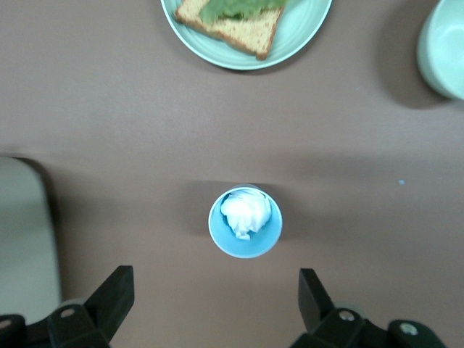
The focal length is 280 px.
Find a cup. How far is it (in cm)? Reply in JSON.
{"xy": [262, 242], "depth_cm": 31.6}
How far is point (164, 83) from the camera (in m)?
0.353
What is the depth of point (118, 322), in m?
0.131
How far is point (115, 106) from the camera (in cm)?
36.0
